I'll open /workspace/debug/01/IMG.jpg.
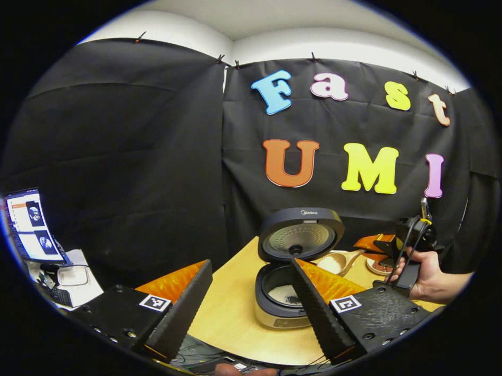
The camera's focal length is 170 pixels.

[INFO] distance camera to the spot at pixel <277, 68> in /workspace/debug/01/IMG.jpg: 848 millimetres
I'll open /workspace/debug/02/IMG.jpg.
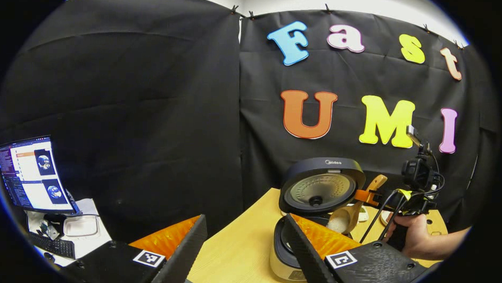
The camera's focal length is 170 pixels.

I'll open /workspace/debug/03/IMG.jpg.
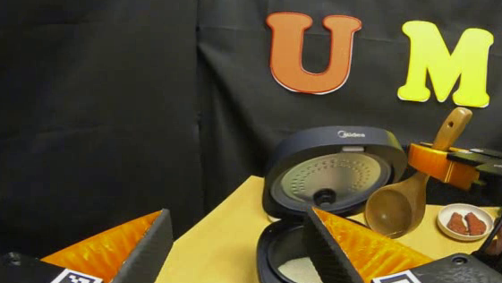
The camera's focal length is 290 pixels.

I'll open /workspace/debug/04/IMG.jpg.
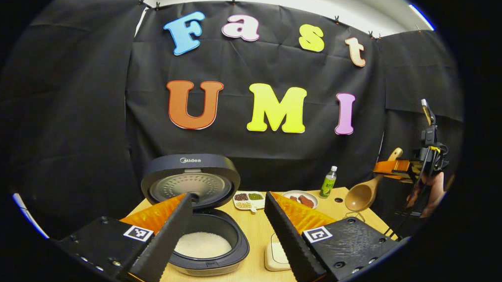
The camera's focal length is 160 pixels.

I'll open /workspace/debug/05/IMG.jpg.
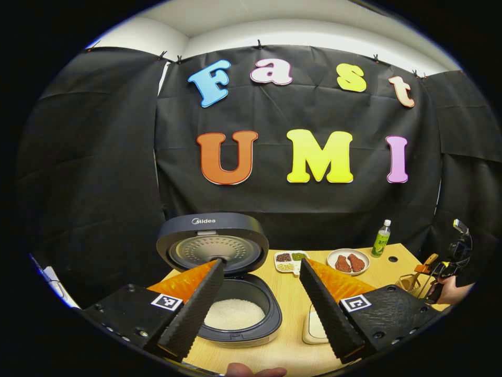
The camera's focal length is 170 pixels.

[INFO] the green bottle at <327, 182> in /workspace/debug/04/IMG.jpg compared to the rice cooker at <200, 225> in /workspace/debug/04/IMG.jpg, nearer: the rice cooker
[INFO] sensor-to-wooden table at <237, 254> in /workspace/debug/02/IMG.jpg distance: 399 millimetres
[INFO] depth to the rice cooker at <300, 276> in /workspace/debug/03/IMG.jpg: 487 millimetres
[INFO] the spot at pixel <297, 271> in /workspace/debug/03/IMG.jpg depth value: 503 millimetres
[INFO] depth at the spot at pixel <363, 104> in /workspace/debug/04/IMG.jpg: 801 millimetres
